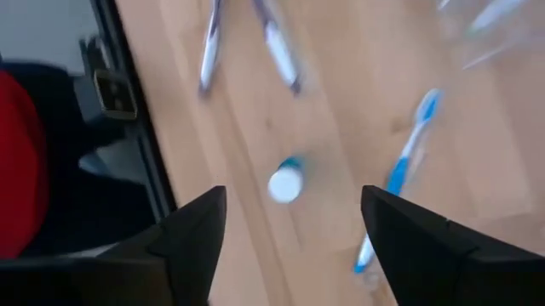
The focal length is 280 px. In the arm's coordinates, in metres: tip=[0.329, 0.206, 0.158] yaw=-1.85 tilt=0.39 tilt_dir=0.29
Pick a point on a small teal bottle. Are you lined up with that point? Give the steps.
Small teal bottle: at (286, 182)
Going straight down, the gripper lands at: (319, 164)
Gap right in the picture ~ -0.018 m
Gap up in the picture ~ -0.006 m
Picture right, in the arm's axes = (cos(yaw), sin(yaw)) = (cos(-1.85), sin(-1.85)) = (-0.276, -0.961)
Picture up, in the arm's axes = (-sin(yaw), cos(yaw)) = (0.961, -0.276)
Move = gap right * picture right + gap up * picture up = -0.018 * (-0.276, -0.961) + (-0.006) * (0.961, -0.276) = (-0.001, 0.019) m
New position = tip + move = (0.329, 0.206) + (-0.001, 0.019) = (0.328, 0.225) m
Distance to move = sqrt((-0.001)**2 + 0.019**2) = 0.019 m
Lined up (within 0.02 m)? 0.019 < 0.02, so yes
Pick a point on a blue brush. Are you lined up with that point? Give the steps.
Blue brush: at (427, 109)
Going straight down, the gripper lands at: (319, 164)
Gap right in the picture ~ 0.095 m
Gap up in the picture ~ 0.051 m
Picture right, in the arm's axes = (cos(yaw), sin(yaw)) = (cos(-1.85), sin(-1.85)) = (-0.276, -0.961)
Picture up, in the arm's axes = (-sin(yaw), cos(yaw)) = (0.961, -0.276)
Move = gap right * picture right + gap up * picture up = 0.095 * (-0.276, -0.961) + 0.051 * (0.961, -0.276) = (0.023, -0.105) m
New position = tip + move = (0.329, 0.206) + (0.023, -0.105) = (0.352, 0.101) m
Distance to move = sqrt(0.023**2 + (-0.105)**2) = 0.107 m
Lined up (within 0.02 m)? 0.107 >= 0.02, so no
